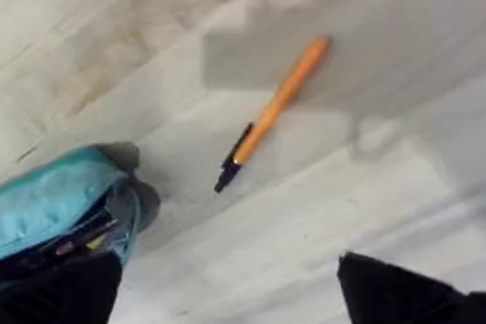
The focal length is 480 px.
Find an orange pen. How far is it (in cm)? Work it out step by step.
Location: (255, 131)
Endpoints: (215, 187), (325, 35)
Size in pixels = √((325 - 215)² + (187 - 35)²) = 188 px
Actual size ≈ 14.4 cm
Depth = focal length × actual size / size in pixels = 480 × 14.4 / 188 = 36.8 cm
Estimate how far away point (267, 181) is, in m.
0.402
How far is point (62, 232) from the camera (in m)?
0.356
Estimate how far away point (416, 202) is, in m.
0.389
